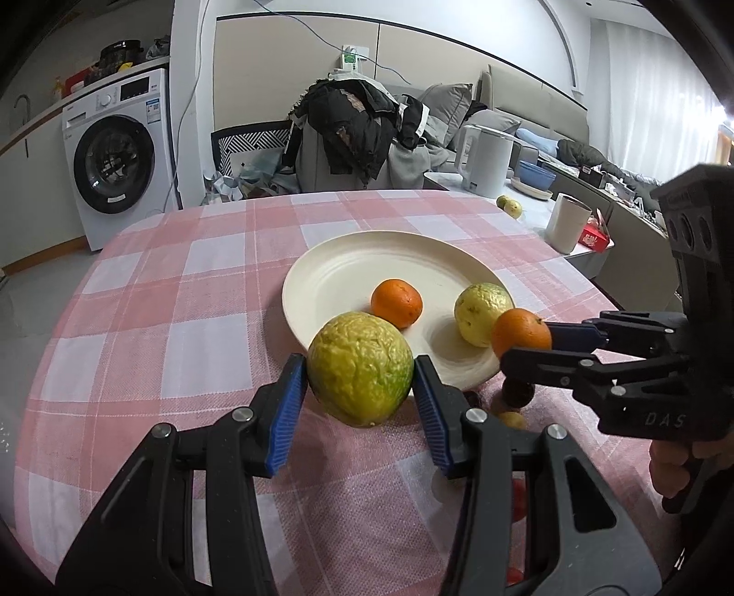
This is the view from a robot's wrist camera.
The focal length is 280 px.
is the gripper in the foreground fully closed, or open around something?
open around a fruit

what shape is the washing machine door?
round

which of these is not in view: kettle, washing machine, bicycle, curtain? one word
bicycle

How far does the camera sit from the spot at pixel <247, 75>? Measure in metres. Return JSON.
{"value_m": 1.333}

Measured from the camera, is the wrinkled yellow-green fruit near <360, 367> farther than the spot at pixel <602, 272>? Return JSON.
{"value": false}

